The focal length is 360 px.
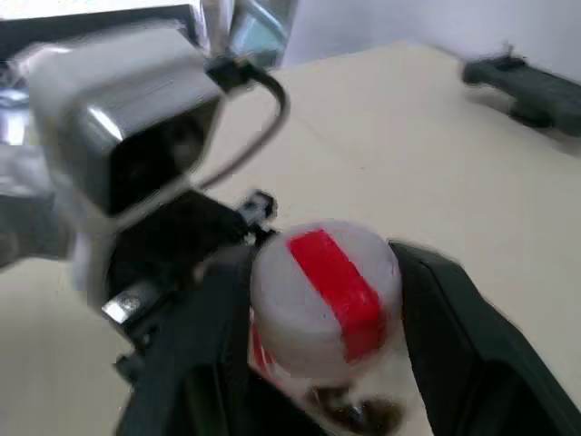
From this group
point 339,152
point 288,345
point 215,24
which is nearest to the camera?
point 288,345

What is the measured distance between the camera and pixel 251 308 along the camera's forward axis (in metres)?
0.090

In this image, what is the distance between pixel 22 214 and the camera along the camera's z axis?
0.164 m

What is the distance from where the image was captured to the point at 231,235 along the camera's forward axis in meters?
0.139

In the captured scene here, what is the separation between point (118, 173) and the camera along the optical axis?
9.8cm

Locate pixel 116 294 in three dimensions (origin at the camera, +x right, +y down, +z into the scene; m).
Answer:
(-0.063, 0.028, 0.132)

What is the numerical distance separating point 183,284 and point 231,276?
1.98 inches

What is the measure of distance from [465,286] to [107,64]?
0.322 feet

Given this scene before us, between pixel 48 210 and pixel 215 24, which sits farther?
pixel 215 24

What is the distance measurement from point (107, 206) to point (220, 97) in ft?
0.162

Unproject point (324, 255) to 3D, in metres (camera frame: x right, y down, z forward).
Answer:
(0.010, 0.010, 0.094)

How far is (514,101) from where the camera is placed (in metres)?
0.516

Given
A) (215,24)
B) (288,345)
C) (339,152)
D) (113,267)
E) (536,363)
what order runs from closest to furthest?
(536,363)
(288,345)
(113,267)
(339,152)
(215,24)

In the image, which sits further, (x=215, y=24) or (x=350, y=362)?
(x=215, y=24)

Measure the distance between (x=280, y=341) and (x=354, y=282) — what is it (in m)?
0.023

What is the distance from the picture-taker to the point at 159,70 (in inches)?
3.64

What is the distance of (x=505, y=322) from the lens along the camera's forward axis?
0.217 feet

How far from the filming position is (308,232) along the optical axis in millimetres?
100

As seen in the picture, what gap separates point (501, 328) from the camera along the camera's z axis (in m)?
0.064

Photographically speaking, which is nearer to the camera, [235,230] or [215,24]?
[235,230]

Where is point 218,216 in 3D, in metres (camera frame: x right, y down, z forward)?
(-0.027, -0.001, 0.144)

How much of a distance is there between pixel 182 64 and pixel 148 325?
80 millimetres
